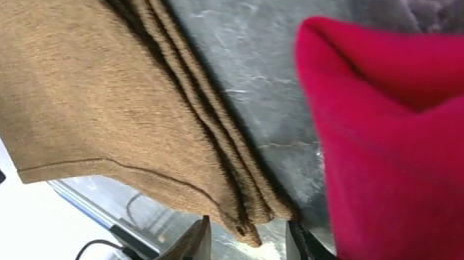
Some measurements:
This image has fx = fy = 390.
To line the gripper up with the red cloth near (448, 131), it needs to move 27mm to the right.
